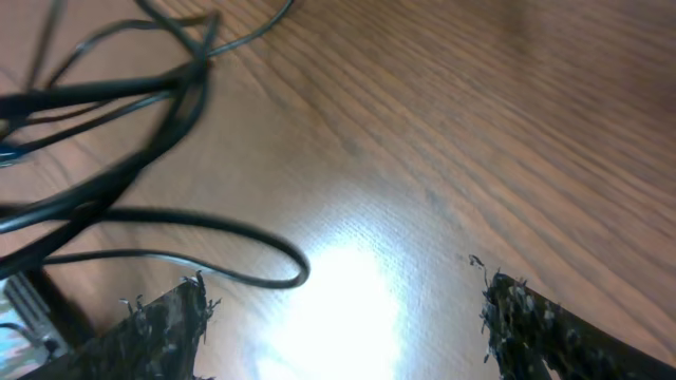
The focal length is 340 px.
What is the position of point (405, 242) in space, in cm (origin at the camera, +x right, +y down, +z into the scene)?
(5.5, 4.3, 27.0)

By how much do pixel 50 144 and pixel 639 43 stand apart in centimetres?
62.3

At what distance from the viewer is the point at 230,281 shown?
1.124 feet

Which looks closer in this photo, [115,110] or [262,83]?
[262,83]

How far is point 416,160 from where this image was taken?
264mm

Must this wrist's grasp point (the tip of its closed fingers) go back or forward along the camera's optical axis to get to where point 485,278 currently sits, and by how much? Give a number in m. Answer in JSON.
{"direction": "forward", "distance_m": 0.153}

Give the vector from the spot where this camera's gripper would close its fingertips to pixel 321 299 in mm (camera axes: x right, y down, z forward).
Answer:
(-11, 63, 207)

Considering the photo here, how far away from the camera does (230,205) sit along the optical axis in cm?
33.8

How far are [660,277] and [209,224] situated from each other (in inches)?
14.08

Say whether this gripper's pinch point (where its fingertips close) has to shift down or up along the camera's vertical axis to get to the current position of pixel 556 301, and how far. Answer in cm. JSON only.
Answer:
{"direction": "down", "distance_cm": 4.2}

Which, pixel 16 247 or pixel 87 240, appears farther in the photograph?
pixel 16 247

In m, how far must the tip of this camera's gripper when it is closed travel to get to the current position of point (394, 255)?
0.187

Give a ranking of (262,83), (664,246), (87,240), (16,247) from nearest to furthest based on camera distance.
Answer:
(664,246)
(262,83)
(87,240)
(16,247)

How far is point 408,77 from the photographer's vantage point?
264mm

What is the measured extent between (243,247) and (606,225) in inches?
11.43

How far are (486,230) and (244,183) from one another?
21.6 cm

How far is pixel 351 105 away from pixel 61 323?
0.457 m

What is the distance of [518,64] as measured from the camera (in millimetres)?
234

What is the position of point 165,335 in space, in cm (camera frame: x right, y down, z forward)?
(-3.9, 3.4, 7.9)

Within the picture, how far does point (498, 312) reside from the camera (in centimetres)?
9.1

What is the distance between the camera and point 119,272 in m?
0.411

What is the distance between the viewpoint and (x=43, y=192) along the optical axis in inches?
18.46

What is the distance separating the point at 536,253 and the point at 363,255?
125mm

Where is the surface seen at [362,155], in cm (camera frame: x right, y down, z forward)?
(2.3, -2.7, 28.2)

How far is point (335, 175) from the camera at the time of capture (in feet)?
0.958

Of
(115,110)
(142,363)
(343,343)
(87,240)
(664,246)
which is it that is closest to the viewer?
(142,363)

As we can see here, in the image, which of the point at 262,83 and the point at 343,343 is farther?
the point at 262,83
